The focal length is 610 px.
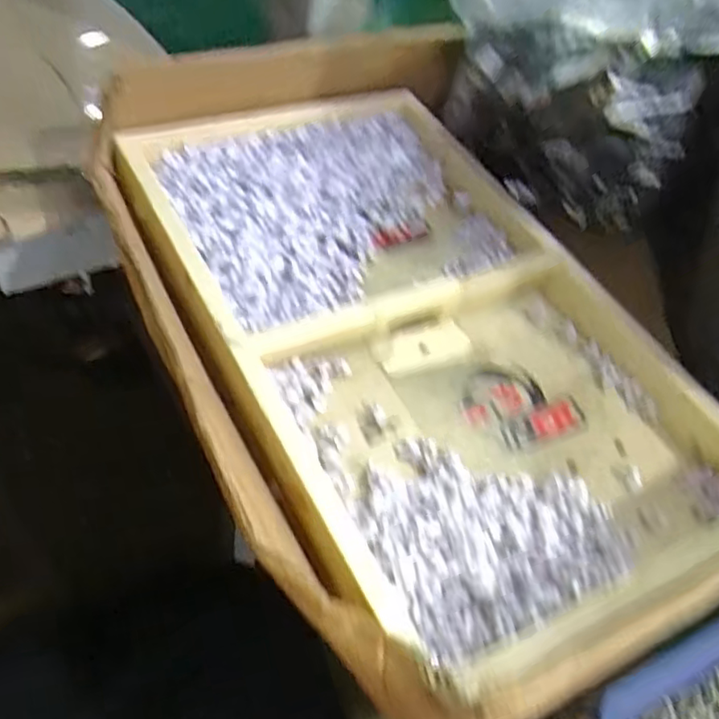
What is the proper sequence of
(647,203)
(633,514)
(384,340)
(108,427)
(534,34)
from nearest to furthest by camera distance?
(633,514) < (384,340) < (534,34) < (647,203) < (108,427)

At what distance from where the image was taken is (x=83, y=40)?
508 millimetres

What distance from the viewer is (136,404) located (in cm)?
112.9

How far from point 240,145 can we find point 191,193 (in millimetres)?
48

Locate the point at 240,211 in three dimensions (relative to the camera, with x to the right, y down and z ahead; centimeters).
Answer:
(-6.4, -7.6, 32.7)

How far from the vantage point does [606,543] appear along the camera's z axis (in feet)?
0.833

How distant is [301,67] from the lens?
378mm

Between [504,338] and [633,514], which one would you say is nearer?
[633,514]

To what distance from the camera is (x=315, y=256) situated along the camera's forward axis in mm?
327

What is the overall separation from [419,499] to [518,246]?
0.532ft

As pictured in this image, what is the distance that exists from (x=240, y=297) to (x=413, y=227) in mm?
120

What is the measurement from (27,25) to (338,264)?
0.405 meters

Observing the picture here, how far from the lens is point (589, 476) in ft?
0.906

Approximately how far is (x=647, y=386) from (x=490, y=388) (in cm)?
7.8

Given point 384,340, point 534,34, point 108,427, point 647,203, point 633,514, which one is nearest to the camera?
point 633,514

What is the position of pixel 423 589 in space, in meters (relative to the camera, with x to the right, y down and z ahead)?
(0.024, 0.087, 0.223)

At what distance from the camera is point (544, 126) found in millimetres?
347

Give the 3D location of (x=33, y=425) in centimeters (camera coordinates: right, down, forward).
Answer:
(-61.2, 12.2, 108.1)

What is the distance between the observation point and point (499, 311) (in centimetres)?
33.2

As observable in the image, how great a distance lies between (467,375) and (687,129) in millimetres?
158

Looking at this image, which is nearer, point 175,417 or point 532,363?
point 532,363

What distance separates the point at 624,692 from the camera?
172 mm

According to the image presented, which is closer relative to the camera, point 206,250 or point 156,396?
point 206,250
